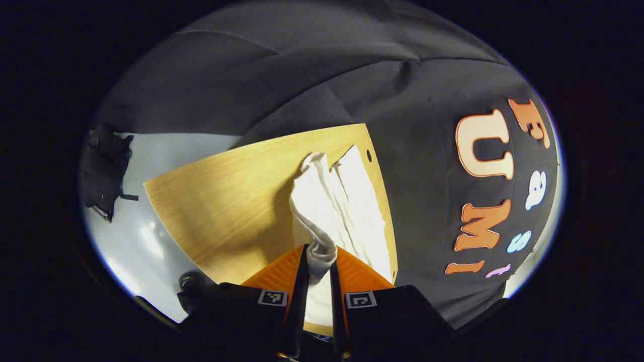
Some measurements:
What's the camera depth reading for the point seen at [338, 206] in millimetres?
Roughly 308 millimetres from the viewpoint.

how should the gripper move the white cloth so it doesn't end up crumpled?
keep a firm pinch on the bunched part, lift it slowly, and lay it down smoothly so the folds can open out.

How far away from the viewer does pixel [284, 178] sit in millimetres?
Somewhere near 221 millimetres.

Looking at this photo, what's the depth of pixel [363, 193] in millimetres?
Roughly 462 millimetres.

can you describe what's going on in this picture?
a gripper with orange and black fingers is pinching a piece of white fabric over a light wood-grain board. dark cloth covers much of the background, with colourful letters stuck on it at the right. there's also a shiny grey surface and some black gear over on the left.

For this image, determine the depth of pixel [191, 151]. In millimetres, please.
I'd say 654 millimetres.

